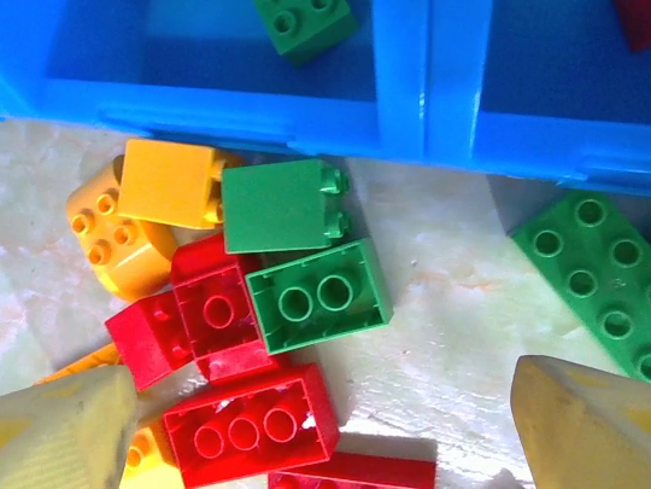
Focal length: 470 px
Q: To swap the small yellow lego seen at (170, 186) and the green lego seen at (304, 9), which way should someone at the camera slide the small yellow lego seen at (170, 186), left or right?
A: Right
Q: Sweeping the small yellow lego seen at (170, 186) away from the green lego seen at (304, 9) means moving it which way in the image, right or left?
A: Left
Q: Which side of the gripper, right or left, faces away from the green brick seen at (622, 290) in the camera image?
A: Left
